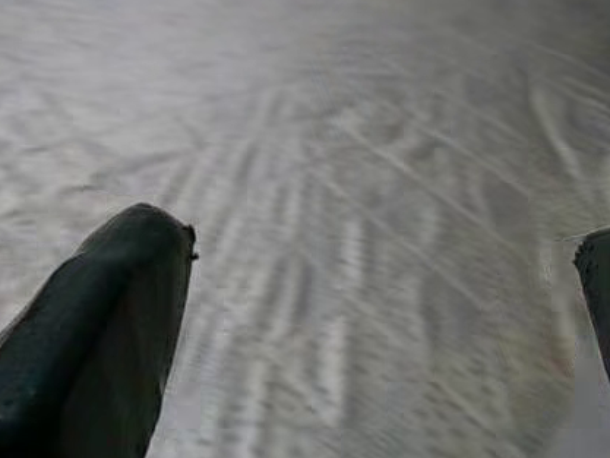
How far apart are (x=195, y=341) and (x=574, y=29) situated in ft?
2.810

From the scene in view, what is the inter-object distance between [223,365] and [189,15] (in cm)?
66.7

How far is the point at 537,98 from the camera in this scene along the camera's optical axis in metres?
0.825

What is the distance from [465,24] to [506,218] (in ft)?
1.627

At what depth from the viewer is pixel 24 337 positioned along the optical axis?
6.4cm

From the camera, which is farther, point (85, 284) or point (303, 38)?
point (303, 38)

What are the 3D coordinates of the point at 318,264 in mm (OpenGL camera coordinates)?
(13, -33, -570)

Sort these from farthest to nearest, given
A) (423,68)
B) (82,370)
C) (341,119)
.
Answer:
(423,68) → (341,119) → (82,370)

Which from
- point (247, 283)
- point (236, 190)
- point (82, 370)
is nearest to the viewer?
point (82, 370)

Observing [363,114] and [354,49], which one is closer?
[363,114]

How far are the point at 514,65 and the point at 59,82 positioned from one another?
25.55 inches

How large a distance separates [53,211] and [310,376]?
0.316 meters

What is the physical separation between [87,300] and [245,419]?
0.404m

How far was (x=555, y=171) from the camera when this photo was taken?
0.702 meters

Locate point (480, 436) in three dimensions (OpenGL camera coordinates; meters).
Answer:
(0.132, -0.156, -0.447)

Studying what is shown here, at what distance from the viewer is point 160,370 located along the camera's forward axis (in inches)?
3.50

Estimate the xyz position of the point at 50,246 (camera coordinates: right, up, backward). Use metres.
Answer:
(-0.237, -0.016, -0.576)

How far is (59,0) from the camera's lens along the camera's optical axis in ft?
3.212

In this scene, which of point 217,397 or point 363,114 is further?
point 363,114

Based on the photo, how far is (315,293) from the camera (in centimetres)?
54.3

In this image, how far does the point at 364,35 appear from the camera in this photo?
0.941 metres

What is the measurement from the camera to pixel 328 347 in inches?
19.70

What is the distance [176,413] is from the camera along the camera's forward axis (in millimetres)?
451
